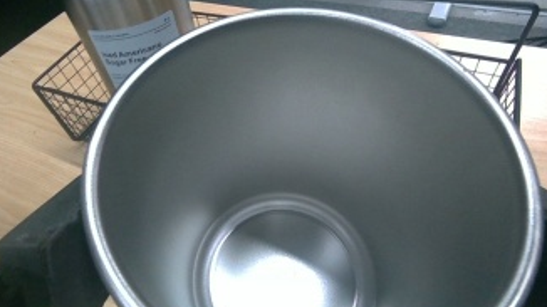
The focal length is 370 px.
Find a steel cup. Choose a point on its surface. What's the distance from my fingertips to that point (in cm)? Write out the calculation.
Where the fingertips would meet: at (291, 185), depth ≈ 11.2 cm
Steel cup: at (311, 192), depth ≈ 11.6 cm
Ahead = object depth - fingertip depth = 11.6 - 11.2 = 0.4 cm
Right of the fingertips ≈ 0.7 cm
Down from the fingertips ≈ 0.2 cm
Distance = √(ahead² + right² + down²) = √(0.4² + 0.7² + 0.2²) = 0.8 cm
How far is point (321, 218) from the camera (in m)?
0.12
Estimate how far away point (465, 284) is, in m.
0.07
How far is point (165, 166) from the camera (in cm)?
9.0
